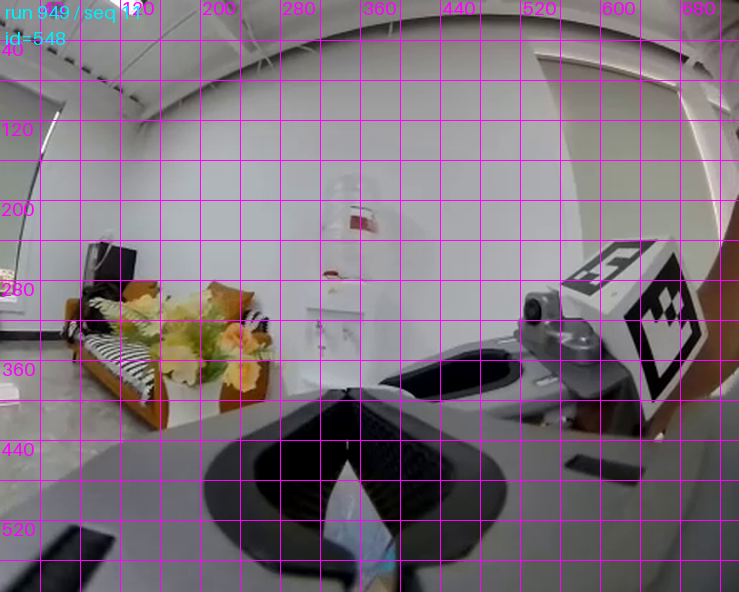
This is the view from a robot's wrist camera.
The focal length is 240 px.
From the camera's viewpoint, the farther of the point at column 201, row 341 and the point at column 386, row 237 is the point at column 386, row 237.
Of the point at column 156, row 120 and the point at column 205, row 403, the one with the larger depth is the point at column 156, row 120.
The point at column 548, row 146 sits 41 inches from the camera.
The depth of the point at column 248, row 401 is 49 inches.
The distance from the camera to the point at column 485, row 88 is 44 inches.
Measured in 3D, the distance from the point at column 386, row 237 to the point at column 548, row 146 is 41 inches.
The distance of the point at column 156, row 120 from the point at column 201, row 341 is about 150 inches.
